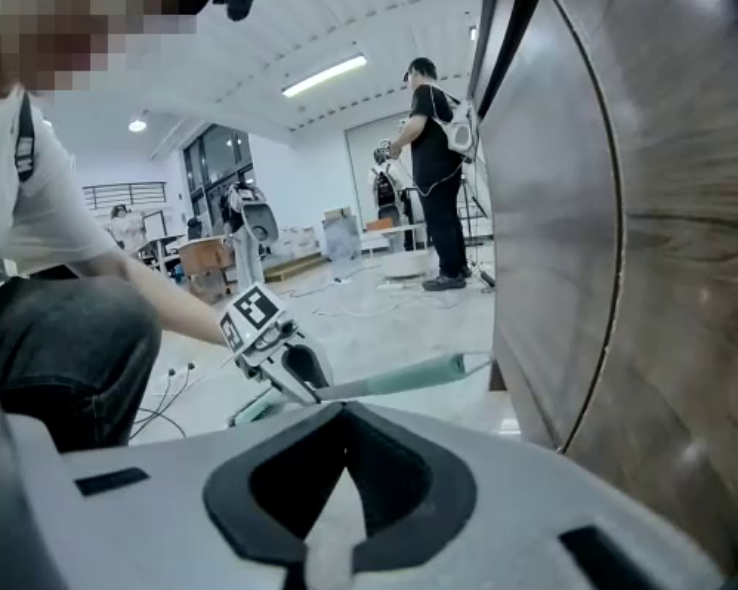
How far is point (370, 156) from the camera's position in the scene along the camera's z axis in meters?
4.15

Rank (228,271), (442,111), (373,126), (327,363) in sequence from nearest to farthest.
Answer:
(327,363) → (442,111) → (228,271) → (373,126)

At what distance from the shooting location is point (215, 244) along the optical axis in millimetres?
2263

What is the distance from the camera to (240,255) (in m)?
1.95

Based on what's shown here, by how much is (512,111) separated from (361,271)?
246.5cm

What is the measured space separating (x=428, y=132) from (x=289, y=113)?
3.71 m

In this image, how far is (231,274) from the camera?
284.2 centimetres

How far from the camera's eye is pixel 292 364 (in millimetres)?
345

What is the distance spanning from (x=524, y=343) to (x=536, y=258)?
0.15 meters

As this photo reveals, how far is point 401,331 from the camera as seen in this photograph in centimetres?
104.3

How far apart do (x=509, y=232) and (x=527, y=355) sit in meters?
0.22

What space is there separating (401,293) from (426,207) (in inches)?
24.54

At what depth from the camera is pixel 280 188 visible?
4751 millimetres

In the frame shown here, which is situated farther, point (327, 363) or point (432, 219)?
point (432, 219)

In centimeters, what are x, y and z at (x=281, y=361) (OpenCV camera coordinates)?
(-12.4, 9.7, 30.0)

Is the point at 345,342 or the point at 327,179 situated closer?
the point at 345,342

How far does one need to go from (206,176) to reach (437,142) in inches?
307.75

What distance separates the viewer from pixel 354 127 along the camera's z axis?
13.132 feet

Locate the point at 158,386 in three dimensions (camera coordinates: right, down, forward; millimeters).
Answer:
(-974, 442, 749)

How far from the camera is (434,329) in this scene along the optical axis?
1.03 m

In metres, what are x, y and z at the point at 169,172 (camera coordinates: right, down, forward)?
(-7.291, -4.622, 5.784)

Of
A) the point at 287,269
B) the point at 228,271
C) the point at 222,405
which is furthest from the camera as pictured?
the point at 287,269

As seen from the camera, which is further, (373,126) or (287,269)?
(373,126)
